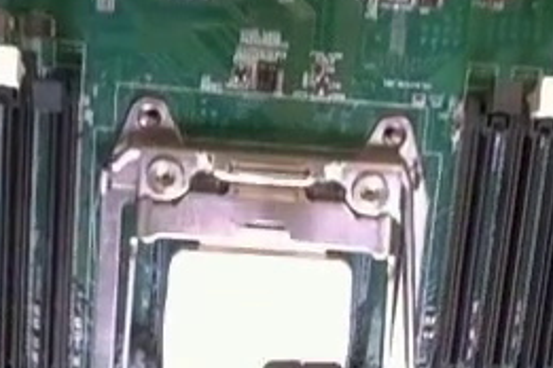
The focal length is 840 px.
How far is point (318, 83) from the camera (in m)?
0.193
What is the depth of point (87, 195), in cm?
19.7
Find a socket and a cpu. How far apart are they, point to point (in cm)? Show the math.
Socket: at (157, 178), depth ≈ 19.0 cm
Cpu: at (244, 311), depth ≈ 19.3 cm
Offset in the image plane ≈ 3.7 cm
Depth offset = 19.3 − 19.0 = 0.3 cm
Distance = √(offset in the image plane² + depth offset²) = √(3.7² + 0.3²) = 3.7 cm
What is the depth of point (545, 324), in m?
0.197
